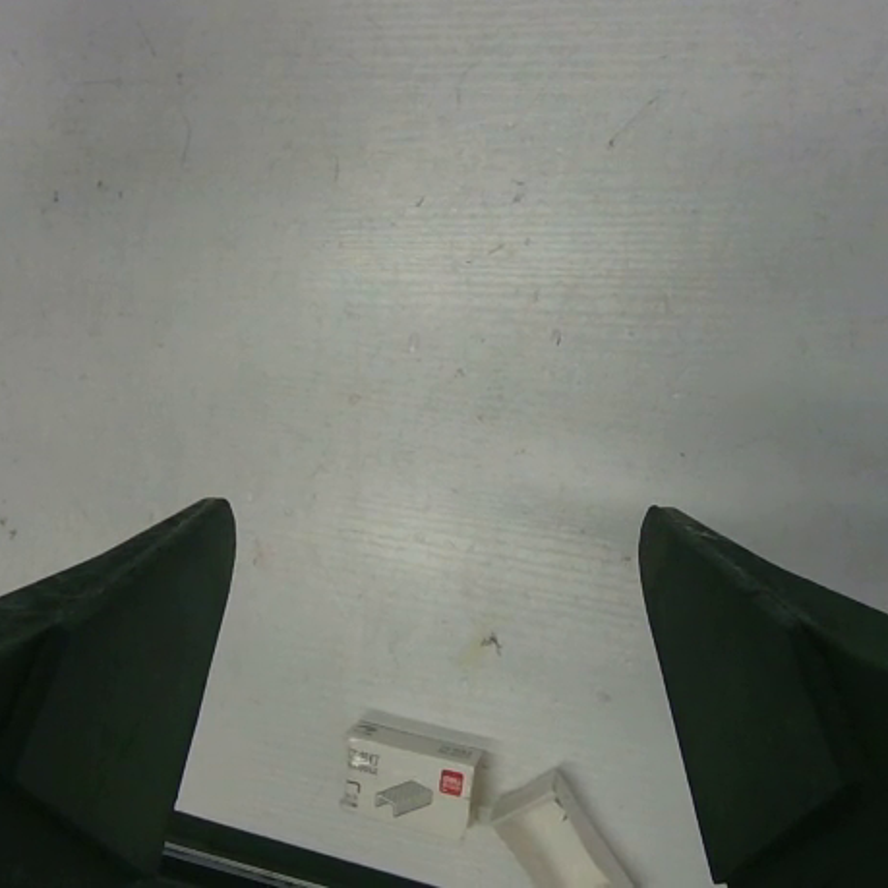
The camera sees the small staple box at a depth of 28.3 cm.
In real life, the small staple box is about 4.9 cm long.
